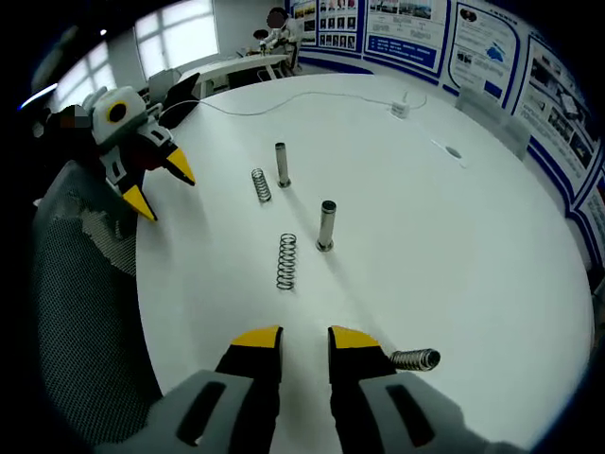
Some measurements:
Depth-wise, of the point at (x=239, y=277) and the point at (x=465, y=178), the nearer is the point at (x=239, y=277).
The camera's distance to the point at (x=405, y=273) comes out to 0.178 metres.
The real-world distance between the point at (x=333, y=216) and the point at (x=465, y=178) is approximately 0.313 metres.
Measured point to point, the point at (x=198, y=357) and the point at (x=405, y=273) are 0.211 metres apart.
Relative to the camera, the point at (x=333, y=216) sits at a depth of 0.153 metres.
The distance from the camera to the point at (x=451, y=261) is 0.183 metres.
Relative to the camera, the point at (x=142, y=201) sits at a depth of 0.155 metres.
